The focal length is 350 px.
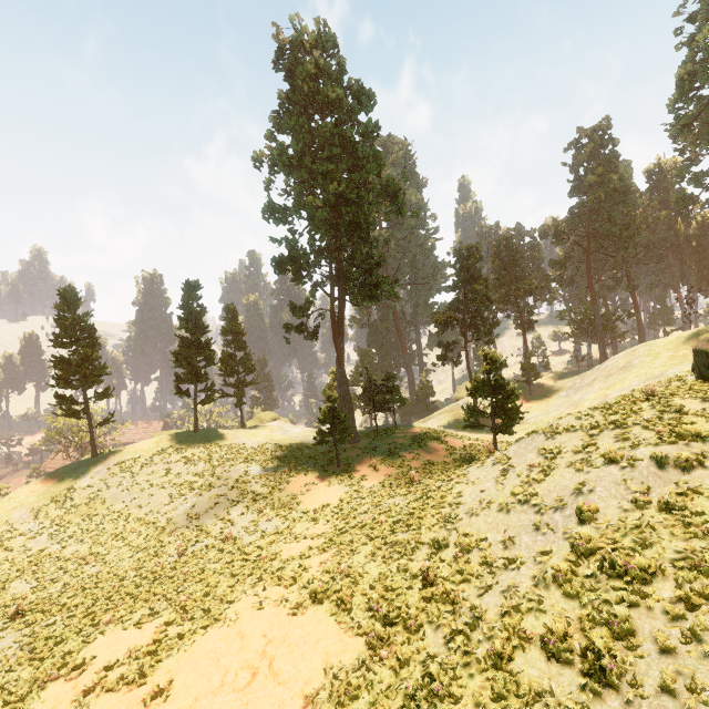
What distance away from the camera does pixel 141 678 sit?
10555 mm

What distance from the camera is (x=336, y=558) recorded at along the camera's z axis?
1445cm

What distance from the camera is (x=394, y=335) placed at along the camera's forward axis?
77938mm

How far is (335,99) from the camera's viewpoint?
111 ft

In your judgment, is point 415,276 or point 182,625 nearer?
point 182,625

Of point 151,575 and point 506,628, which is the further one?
point 151,575

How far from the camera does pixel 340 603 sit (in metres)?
11.8

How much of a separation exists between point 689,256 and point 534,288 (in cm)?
3898

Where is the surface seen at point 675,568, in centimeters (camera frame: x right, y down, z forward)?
(685, 458, 757)

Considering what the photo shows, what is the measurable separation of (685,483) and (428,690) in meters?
8.48

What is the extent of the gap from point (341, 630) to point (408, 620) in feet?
7.11

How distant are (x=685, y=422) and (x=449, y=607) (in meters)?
9.62

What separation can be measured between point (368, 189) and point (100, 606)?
3197 cm

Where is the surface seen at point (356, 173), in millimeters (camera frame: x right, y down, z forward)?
(157, -17116, 33500)

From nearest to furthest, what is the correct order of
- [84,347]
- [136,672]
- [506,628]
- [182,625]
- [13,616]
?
[506,628] < [136,672] < [182,625] < [13,616] < [84,347]

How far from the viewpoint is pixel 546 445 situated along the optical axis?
47.9 ft

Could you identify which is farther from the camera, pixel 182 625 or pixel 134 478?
pixel 134 478

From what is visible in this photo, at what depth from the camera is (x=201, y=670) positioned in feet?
34.4

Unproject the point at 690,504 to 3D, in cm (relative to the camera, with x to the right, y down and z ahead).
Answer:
(845, 377, 891)

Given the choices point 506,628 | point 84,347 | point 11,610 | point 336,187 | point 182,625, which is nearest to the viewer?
point 506,628

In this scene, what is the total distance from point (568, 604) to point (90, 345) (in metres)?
40.5

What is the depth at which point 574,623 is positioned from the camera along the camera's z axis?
775 cm

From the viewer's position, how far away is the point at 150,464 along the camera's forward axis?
3195 cm
